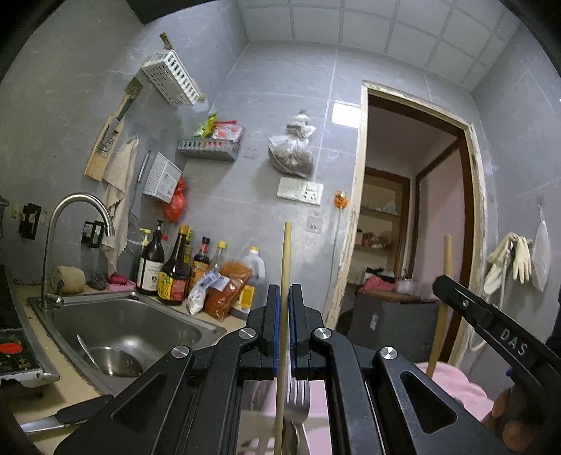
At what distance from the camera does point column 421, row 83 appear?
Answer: roughly 33.5 in
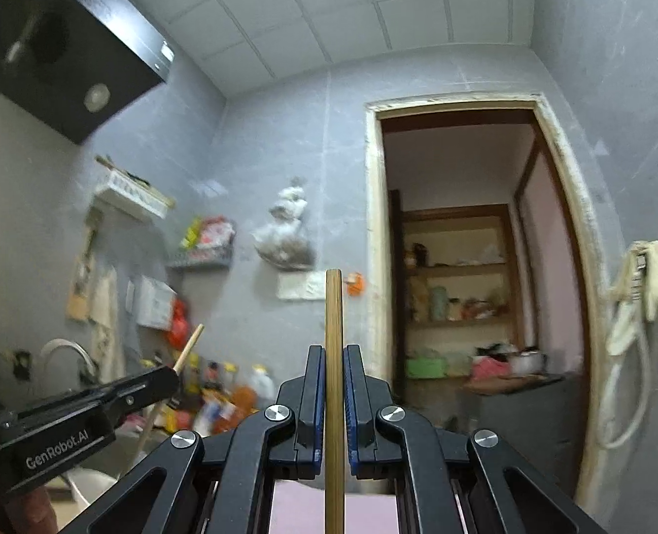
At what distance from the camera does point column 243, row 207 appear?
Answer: roughly 44.8 in
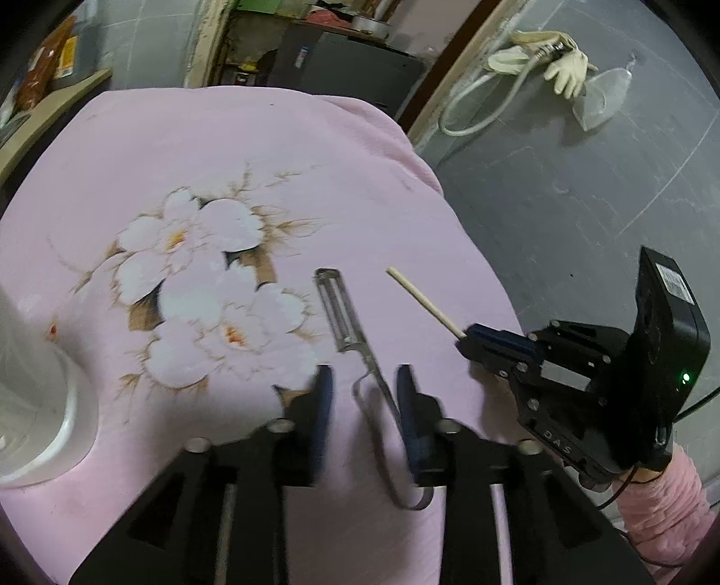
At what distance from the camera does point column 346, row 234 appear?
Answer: roughly 8.1 in
